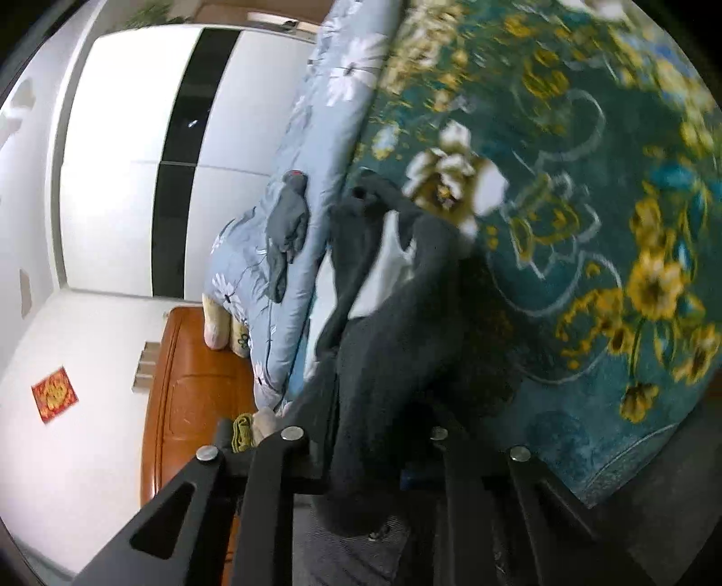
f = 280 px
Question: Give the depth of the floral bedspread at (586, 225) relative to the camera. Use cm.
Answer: 13 cm

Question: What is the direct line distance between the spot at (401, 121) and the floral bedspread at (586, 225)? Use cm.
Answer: 31 cm

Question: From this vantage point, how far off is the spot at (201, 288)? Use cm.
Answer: 181 cm

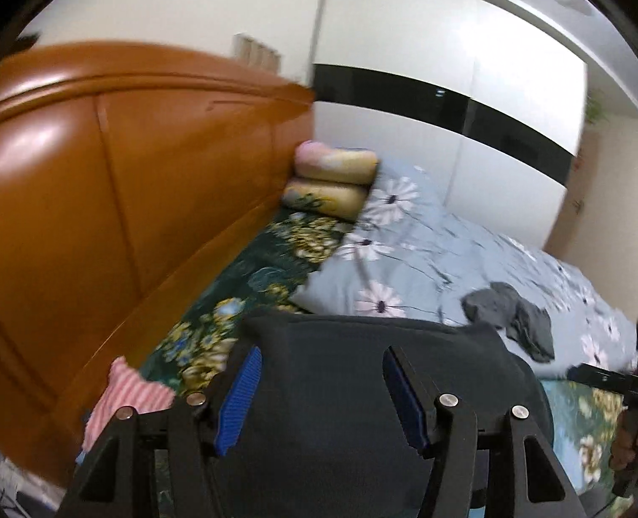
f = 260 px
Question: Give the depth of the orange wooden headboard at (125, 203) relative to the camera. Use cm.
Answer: 34 cm

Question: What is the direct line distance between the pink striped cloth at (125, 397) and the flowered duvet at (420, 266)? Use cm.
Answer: 85 cm

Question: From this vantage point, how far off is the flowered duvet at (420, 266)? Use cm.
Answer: 79 cm

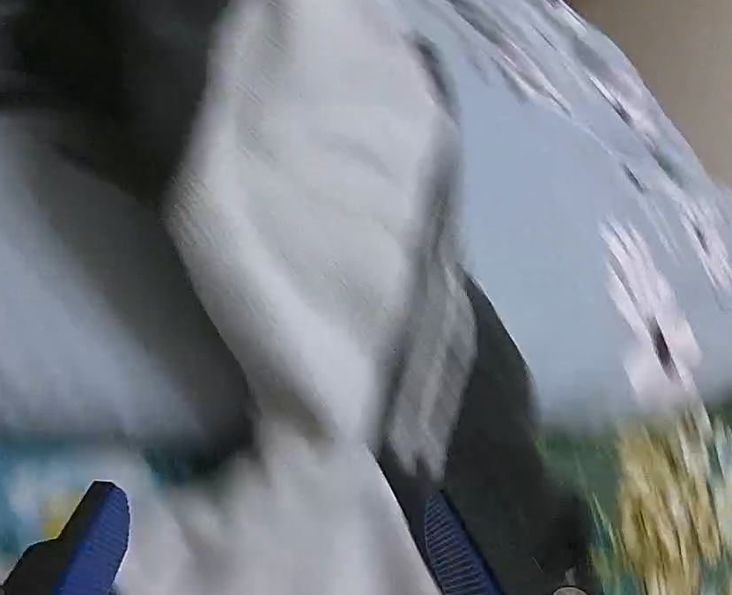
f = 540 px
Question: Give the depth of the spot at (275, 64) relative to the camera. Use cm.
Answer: 20 cm

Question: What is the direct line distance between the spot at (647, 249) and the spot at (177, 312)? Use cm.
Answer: 50 cm

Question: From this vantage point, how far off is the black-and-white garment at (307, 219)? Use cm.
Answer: 20 cm

